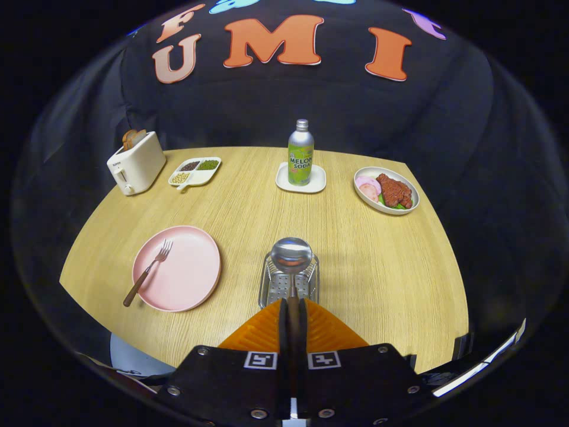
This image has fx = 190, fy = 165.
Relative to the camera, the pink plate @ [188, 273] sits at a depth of 12 inches.
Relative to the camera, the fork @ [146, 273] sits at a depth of 11 inches.
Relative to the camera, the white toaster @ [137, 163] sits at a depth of 17 inches.
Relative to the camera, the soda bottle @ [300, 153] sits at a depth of 16 inches.
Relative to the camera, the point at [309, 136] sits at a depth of 16 inches.
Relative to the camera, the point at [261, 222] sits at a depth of 16 inches.
